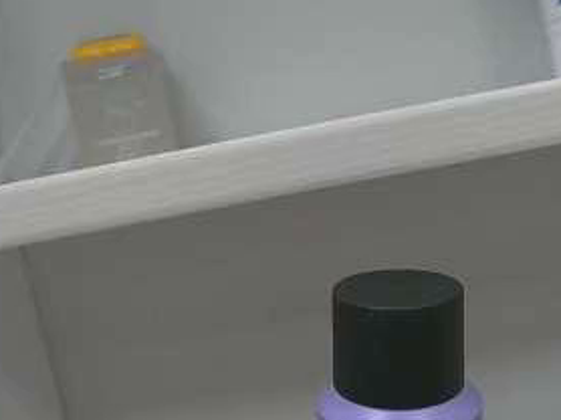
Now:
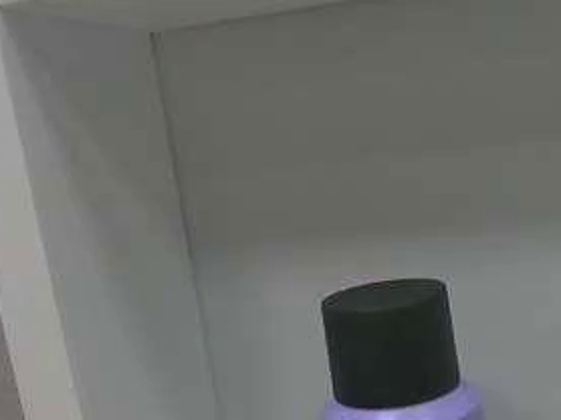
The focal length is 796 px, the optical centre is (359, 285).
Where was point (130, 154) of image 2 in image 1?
[7, 358]
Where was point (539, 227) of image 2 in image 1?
hidden
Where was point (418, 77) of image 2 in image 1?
[262, 263]
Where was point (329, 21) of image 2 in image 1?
[181, 220]
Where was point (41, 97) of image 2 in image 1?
out of view
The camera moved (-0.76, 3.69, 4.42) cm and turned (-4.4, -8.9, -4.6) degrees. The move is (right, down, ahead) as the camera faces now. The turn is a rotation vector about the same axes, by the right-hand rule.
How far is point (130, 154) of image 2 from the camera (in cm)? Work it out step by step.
Match in image 1: (7, 358)
Lens distortion: small
With the camera's turn undone = (7, 358) rotated by (4.4, 8.9, 4.6) degrees = (145, 272)
Shift in y = 272 - 154 = 118 px
Pixels from centre = 272 - 285 = -13 px
Depth = (focal length · move down - pixels from centre · move ahead) / shift = (796 · 3.69 - (-13) · 4.42) / 118 = (2937.24 - (-57.46)) / 118 = 2994.7 / 118 = 25.4 cm
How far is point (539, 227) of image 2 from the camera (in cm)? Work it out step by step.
Match in image 1: hidden, so can't triangulate
Depth ≈ 27.5 cm
